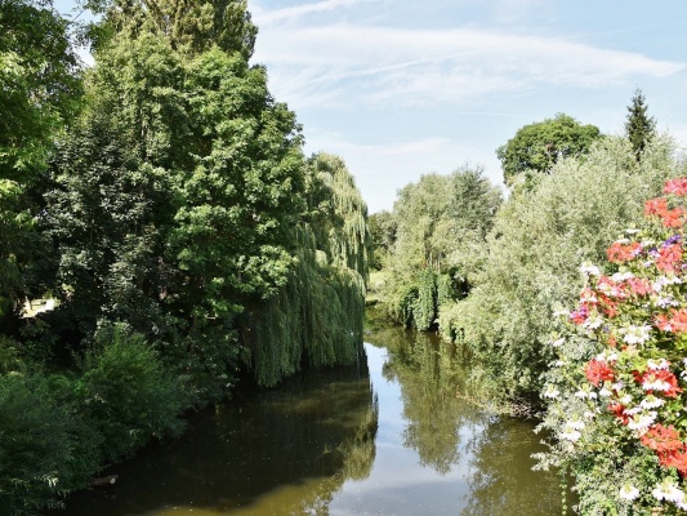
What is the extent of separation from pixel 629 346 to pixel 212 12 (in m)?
19.0

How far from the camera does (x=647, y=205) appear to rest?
18.1 feet

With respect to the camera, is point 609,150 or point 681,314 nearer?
point 681,314

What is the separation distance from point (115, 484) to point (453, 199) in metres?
30.2

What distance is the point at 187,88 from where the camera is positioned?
17.1m

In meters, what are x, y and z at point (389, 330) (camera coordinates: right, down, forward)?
(2.66, 4.17, 32.40)

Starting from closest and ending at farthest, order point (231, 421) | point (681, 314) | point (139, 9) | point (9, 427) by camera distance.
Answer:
point (681, 314)
point (9, 427)
point (231, 421)
point (139, 9)

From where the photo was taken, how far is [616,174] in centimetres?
1322

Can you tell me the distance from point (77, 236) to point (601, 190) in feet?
41.8

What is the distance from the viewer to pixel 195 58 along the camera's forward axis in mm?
19155

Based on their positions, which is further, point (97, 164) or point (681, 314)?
point (97, 164)

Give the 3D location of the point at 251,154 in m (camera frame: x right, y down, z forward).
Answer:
(-2.79, -3.16, 17.29)

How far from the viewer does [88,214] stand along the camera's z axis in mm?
14150

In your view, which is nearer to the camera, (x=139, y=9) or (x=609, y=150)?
(x=609, y=150)

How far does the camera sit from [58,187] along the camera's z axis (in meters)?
15.0

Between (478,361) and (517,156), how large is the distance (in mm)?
37172

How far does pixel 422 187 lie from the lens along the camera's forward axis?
1594 inches

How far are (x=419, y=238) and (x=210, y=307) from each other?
1548 cm

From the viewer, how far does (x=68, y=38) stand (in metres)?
10.1

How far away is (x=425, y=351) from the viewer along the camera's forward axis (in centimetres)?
2666

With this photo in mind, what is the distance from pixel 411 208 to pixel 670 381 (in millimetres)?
28414

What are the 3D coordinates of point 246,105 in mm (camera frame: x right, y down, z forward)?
(-2975, -4702, 17484)

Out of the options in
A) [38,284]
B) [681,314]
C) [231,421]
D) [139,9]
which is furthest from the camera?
[139,9]
